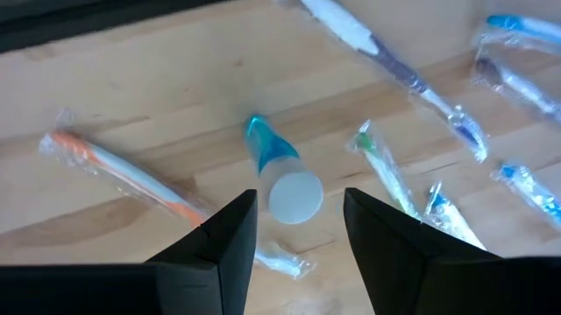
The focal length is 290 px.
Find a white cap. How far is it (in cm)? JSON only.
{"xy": [294, 200], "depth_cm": 11.0}
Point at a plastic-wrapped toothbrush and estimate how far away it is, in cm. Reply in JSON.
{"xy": [377, 51], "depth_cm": 18.6}
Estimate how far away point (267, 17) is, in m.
0.169
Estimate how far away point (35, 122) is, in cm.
16.8
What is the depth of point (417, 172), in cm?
22.4
